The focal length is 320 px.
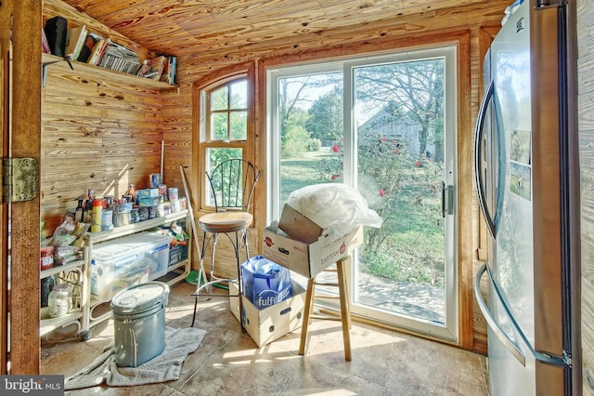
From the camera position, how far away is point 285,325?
2.23 metres

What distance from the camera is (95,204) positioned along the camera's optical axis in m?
2.37

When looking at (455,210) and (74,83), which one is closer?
(455,210)

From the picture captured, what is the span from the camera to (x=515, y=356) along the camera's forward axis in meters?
0.93

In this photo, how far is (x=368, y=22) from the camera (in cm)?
221

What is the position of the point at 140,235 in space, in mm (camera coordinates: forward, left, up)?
(2768, 1355, -326)

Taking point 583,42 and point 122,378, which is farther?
point 122,378

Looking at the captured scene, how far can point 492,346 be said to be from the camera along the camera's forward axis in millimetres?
1462

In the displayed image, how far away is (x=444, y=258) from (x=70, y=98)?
3036 millimetres

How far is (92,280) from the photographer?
226 centimetres

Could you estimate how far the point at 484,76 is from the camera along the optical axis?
148 centimetres

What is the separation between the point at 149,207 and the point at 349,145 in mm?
1791

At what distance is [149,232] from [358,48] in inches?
90.3

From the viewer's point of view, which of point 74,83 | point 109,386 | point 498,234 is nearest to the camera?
point 498,234

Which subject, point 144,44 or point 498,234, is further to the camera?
point 144,44

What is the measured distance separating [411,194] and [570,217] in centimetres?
150

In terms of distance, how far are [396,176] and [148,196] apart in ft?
6.84

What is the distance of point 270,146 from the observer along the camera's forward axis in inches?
106

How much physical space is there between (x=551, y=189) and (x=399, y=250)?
1.61m

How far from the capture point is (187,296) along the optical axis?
2832mm

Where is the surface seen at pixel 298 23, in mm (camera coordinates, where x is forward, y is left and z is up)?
(2346, -10, 1278)

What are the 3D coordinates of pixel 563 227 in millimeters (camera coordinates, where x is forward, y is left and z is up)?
(752, -628, -69)

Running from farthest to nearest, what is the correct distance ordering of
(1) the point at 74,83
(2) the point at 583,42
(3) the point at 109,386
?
(1) the point at 74,83 > (3) the point at 109,386 > (2) the point at 583,42
